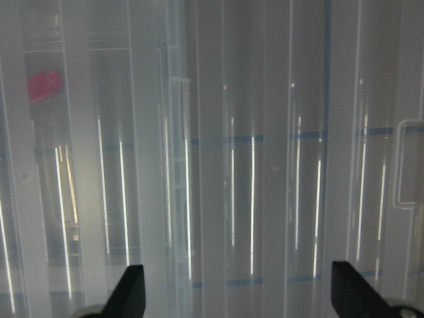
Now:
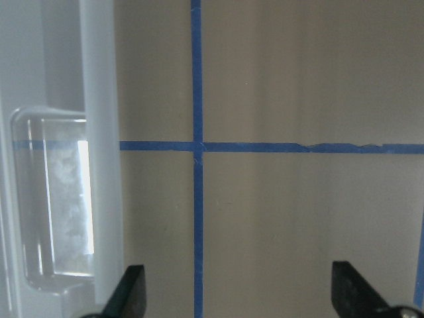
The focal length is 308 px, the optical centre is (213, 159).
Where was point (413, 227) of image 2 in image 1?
out of view
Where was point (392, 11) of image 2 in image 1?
out of view
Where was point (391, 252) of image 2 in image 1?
out of view
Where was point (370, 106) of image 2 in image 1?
out of view
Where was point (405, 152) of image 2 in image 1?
out of view
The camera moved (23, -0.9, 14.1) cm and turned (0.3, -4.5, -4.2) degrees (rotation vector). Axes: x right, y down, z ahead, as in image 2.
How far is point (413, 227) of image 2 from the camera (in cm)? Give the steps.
Same point in image 1: out of view, so can't triangulate
Estimated depth ≈ 32.1 cm
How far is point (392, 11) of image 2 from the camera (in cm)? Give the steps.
Same point in image 1: out of view, so can't triangulate
Estimated depth ≈ 29.3 cm
